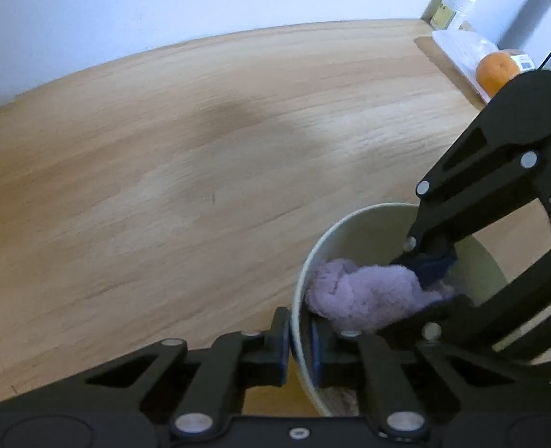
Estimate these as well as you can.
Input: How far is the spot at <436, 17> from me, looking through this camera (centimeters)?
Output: 39.7 cm
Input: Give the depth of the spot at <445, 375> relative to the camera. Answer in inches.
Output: 2.8 in
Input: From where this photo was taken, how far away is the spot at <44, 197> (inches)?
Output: 7.8 in
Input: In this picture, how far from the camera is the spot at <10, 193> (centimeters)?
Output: 19.3 cm
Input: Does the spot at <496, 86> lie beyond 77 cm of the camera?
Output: No
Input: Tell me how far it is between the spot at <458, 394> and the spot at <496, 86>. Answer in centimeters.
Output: 36.6 cm
